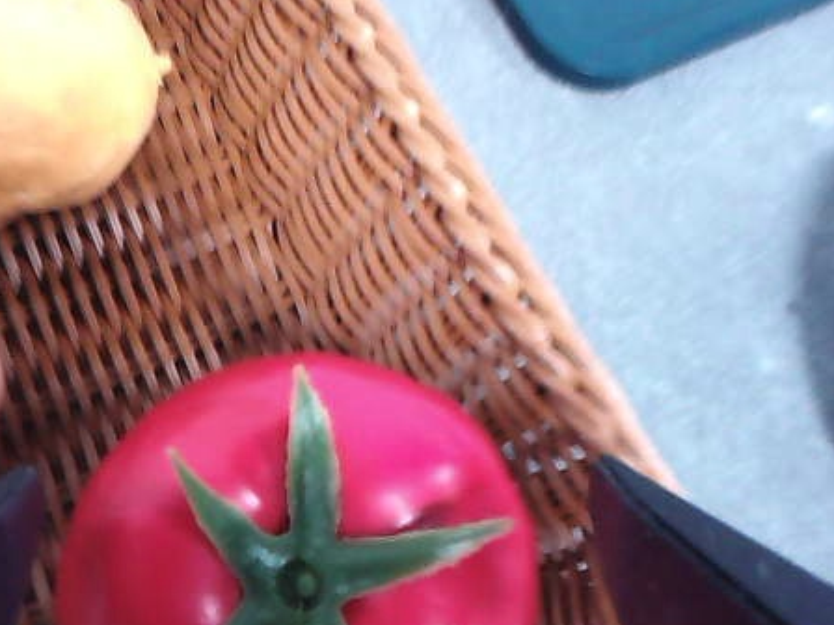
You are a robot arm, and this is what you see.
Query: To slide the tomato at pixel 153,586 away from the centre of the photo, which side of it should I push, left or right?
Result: right
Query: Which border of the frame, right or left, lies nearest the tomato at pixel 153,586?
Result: left
